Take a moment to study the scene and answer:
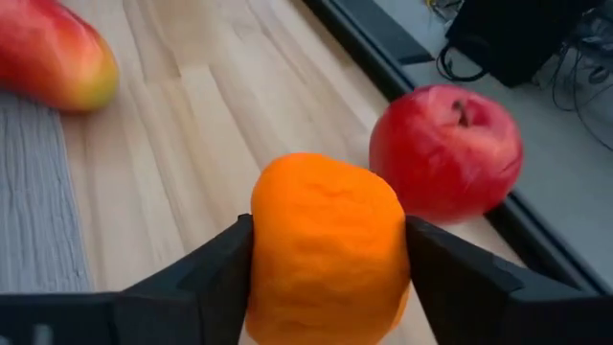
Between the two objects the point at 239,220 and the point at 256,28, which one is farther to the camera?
the point at 256,28

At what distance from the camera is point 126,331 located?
0.128ft

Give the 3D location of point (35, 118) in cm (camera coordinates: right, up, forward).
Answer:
(-16.7, 3.5, 19.0)

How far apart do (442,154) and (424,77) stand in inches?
76.78

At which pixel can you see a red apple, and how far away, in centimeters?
(445, 149), 15.0 centimeters

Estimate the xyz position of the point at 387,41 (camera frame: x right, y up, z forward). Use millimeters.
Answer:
(559, 884, 2058)

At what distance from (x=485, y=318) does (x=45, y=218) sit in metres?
0.193

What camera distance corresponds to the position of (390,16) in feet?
7.569

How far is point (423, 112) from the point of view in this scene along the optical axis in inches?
6.26

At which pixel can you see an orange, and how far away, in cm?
(326, 239), 8.9 cm

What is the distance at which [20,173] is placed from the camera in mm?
167

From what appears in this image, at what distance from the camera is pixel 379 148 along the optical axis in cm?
17.8

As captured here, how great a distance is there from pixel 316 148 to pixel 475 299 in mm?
165

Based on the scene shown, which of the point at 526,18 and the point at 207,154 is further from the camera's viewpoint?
the point at 526,18

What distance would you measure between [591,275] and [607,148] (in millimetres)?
2295

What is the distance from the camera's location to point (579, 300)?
45mm

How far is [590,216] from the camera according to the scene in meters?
1.424

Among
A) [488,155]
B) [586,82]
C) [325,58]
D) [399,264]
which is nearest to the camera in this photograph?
[399,264]

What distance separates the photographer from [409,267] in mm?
98
